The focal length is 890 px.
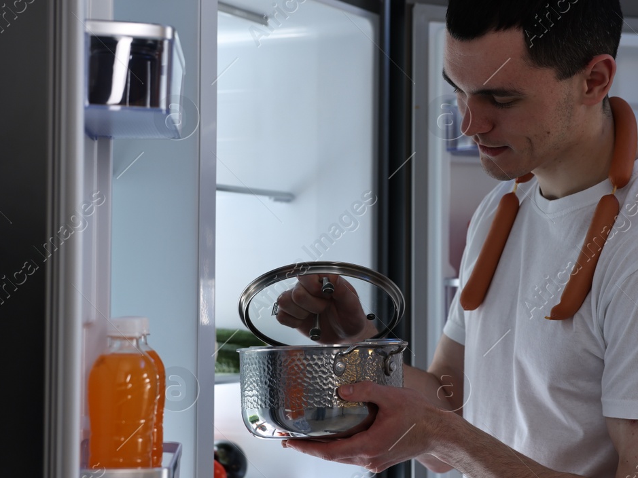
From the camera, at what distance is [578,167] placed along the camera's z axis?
48.3 inches

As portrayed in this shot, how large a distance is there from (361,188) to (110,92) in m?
1.09

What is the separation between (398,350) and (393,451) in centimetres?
15

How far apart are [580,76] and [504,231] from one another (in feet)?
0.90

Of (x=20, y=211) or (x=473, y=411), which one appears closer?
(x=20, y=211)

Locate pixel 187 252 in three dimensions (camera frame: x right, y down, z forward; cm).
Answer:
(-22, 2, 148)

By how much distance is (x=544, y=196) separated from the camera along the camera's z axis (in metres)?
1.31

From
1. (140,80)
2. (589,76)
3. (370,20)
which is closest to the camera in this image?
(140,80)

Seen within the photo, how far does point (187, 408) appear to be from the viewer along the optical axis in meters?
1.47

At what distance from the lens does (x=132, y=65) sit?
837 millimetres

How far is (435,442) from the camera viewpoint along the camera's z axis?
1.09 metres

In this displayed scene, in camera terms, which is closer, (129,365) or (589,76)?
(129,365)

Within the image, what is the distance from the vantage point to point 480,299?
1330 millimetres

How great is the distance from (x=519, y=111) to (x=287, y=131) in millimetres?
829

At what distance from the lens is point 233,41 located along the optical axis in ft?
6.14

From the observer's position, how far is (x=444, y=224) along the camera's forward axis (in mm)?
1883

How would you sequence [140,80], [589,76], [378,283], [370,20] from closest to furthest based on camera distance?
[140,80] → [378,283] → [589,76] → [370,20]

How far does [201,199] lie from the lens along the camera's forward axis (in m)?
1.48

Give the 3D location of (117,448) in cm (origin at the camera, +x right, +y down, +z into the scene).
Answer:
(-20, 21, 87)

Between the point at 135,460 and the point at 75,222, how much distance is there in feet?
0.81

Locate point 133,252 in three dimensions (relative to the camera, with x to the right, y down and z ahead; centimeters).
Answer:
(-32, 2, 154)

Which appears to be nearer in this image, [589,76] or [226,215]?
[589,76]

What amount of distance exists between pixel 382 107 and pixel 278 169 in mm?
261
